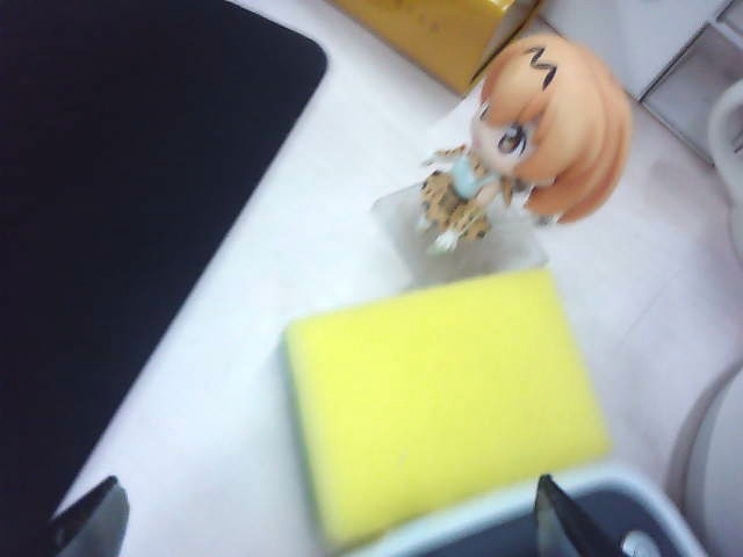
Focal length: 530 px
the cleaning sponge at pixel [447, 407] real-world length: 4 inches.
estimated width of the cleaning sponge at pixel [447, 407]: 3 inches.
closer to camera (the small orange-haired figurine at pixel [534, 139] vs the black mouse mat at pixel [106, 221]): The small orange-haired figurine.
